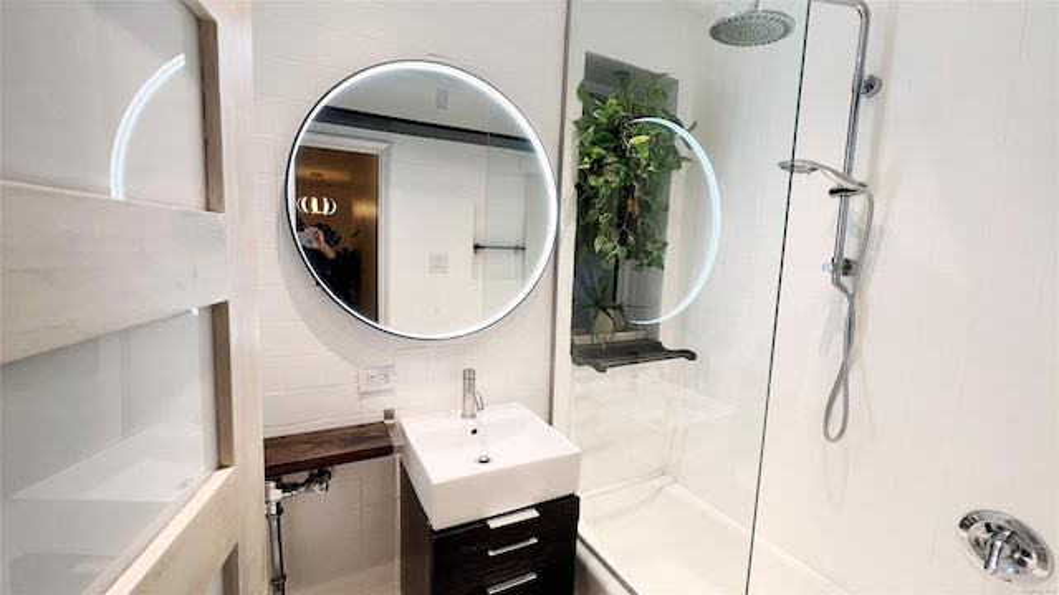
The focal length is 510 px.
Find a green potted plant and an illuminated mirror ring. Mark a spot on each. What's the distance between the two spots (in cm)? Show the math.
Green potted plant: pixel (621, 185), depth ≈ 135.0 cm
Illuminated mirror ring: pixel (533, 200), depth ≈ 134.2 cm
Offset in the image plane ≈ 23.7 cm
Depth offset = 135.0 - 134.2 = 0.8 cm
Total distance = √(offset in the image plane² + depth offset²) = √(23.7² + 0.8²) = 23.7 cm
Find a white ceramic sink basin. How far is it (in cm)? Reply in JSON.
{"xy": [487, 463], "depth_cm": 114.7}
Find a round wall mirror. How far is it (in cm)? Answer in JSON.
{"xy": [422, 200], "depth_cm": 121.0}
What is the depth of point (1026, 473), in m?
0.992
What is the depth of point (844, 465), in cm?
124.2
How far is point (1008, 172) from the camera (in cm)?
100.4
